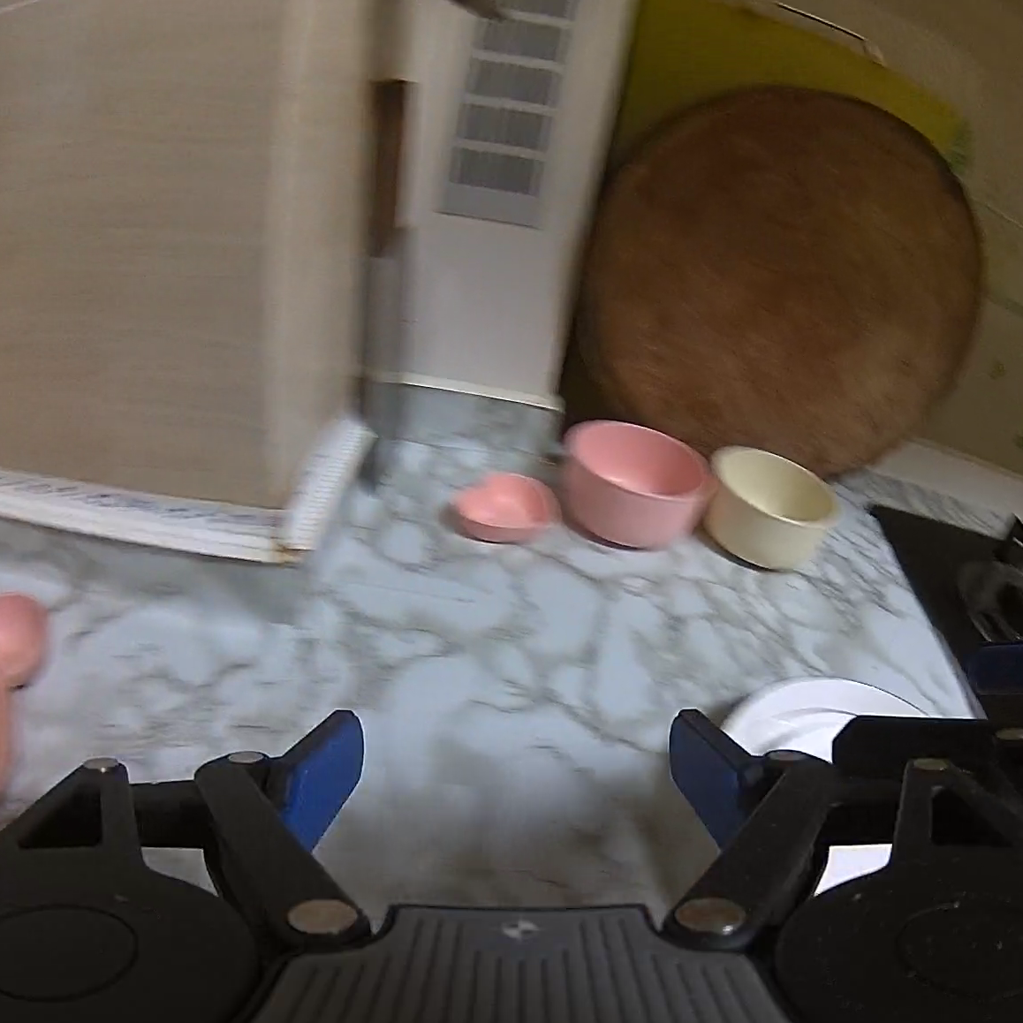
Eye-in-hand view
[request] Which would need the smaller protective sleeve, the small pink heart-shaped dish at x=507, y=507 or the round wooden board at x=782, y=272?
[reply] The small pink heart-shaped dish.
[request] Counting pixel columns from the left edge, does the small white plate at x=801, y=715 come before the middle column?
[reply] No.
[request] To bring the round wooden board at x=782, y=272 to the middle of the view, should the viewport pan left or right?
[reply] Right.
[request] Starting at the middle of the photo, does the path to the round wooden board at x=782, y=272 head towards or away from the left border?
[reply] Away from.
